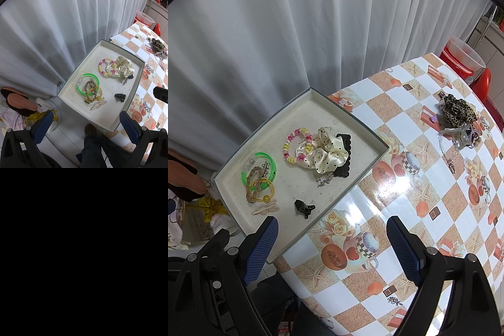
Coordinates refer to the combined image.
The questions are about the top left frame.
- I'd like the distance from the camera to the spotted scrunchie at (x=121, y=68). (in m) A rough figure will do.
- 0.24 m
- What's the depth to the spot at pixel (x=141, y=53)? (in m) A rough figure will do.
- 0.30 m
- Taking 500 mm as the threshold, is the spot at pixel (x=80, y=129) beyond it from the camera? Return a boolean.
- true
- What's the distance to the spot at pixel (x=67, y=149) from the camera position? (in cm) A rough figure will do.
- 67 cm
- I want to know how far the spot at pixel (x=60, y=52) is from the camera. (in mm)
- 446 mm
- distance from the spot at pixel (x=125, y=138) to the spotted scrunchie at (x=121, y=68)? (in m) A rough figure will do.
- 0.24 m
